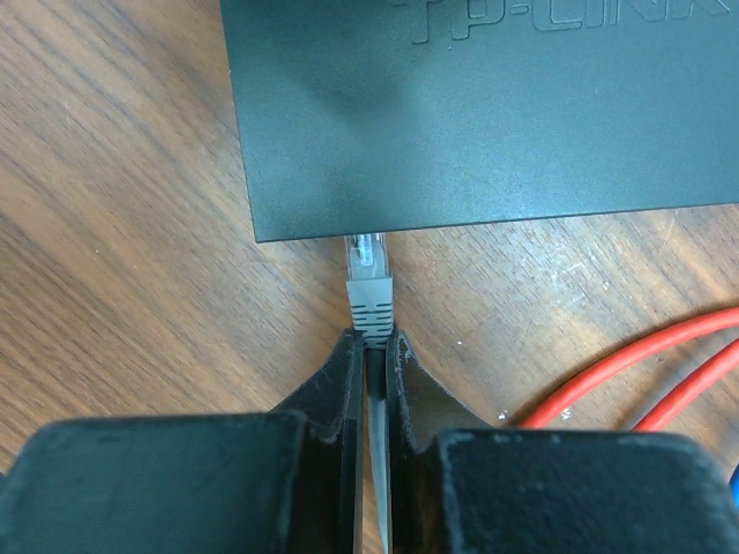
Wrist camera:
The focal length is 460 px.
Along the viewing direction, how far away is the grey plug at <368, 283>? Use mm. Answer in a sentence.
In this image, the depth of the grey plug at <368, 283> is roughly 129 millimeters.
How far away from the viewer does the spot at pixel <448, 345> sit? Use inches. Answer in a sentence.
Relative to the camera, the spot at pixel <448, 345> sits at a depth of 6.0 inches.
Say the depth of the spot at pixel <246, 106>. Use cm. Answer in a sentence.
The estimated depth of the spot at pixel <246, 106> from the camera is 10.8 centimeters.
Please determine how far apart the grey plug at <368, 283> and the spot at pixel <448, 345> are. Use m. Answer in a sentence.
In the real scene, the grey plug at <368, 283> and the spot at pixel <448, 345> are separated by 0.041 meters, point to point.
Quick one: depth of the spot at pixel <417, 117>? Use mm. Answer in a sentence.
The spot at pixel <417, 117> appears at a camera distance of 109 millimeters.
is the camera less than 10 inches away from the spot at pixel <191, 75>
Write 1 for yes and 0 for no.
1
